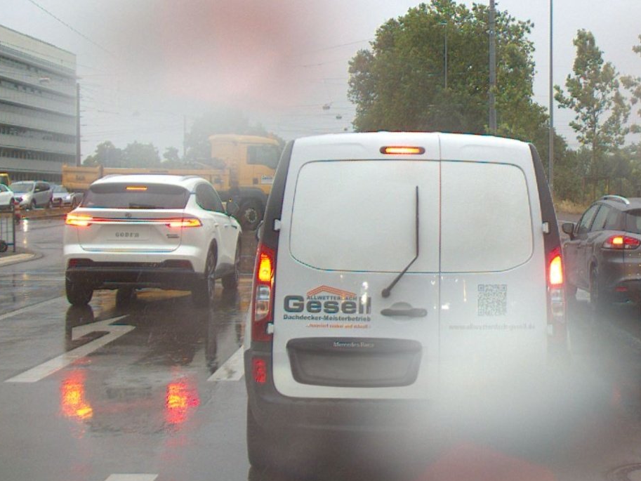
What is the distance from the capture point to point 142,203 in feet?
47.3

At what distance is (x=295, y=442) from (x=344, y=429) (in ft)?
0.83

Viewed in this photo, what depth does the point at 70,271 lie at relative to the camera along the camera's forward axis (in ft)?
47.7

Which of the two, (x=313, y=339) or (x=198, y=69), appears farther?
(x=198, y=69)

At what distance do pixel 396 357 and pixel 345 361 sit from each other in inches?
10.0

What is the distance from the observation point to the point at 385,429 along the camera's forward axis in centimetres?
567

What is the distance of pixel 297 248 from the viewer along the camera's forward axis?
5797mm

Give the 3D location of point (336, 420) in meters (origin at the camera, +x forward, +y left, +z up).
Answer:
(5.71, -0.08, -0.86)

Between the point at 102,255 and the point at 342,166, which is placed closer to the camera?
the point at 342,166

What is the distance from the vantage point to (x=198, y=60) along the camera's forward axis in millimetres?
14392

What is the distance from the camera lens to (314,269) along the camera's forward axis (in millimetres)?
5782

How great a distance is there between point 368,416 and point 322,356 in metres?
0.38

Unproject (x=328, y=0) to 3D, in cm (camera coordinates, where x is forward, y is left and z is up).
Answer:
(572, -4, 116)

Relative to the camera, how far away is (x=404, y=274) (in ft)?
18.9

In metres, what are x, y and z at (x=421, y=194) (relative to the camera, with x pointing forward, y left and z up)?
(5.76, -0.52, 0.23)

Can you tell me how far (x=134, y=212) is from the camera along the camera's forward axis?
14397 mm

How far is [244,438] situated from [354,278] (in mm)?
933

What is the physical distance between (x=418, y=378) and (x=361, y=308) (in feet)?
1.45

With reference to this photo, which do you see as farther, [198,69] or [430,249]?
[198,69]

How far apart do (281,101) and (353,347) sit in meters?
1.24

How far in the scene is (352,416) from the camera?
568 cm
